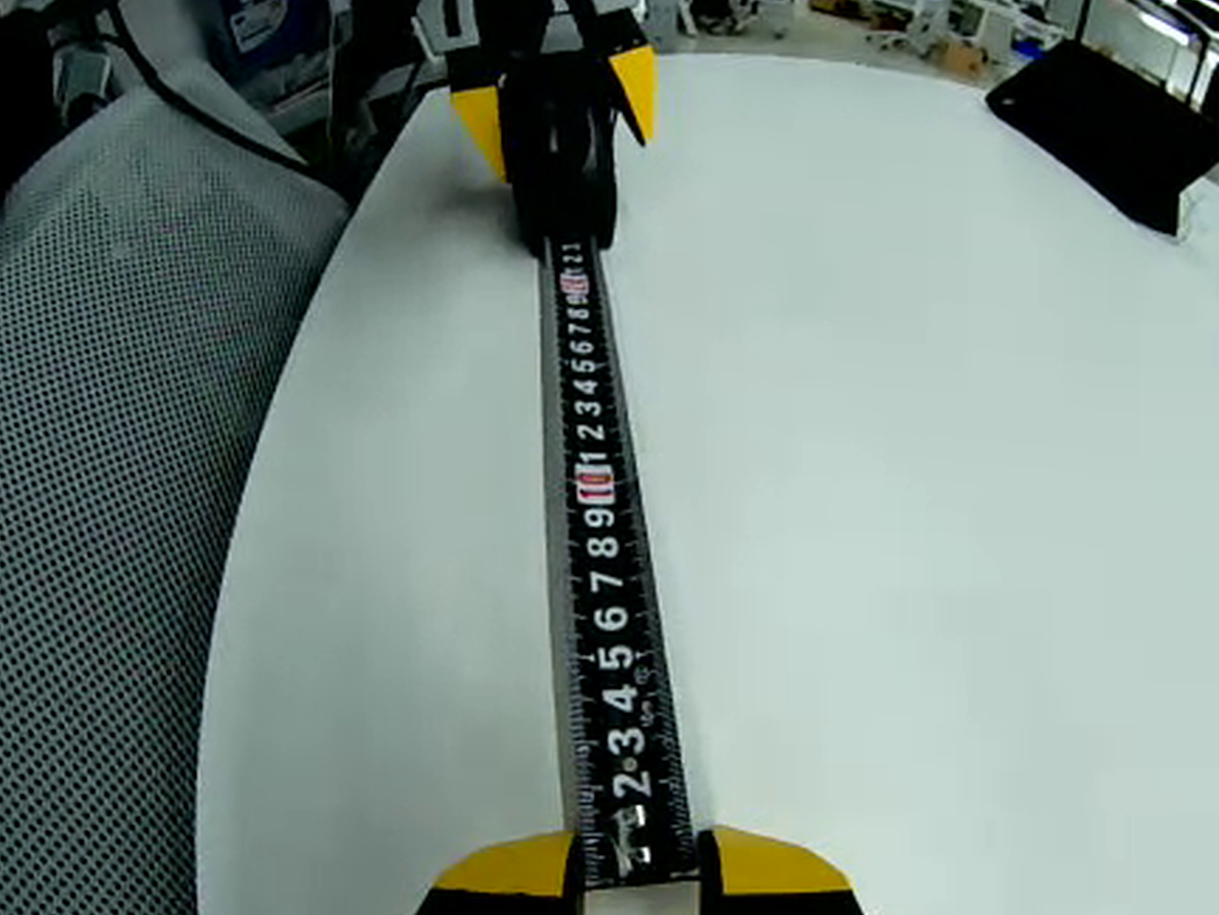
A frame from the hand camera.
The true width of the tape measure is 2.5 cm.
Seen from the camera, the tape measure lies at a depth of 11.9 cm.
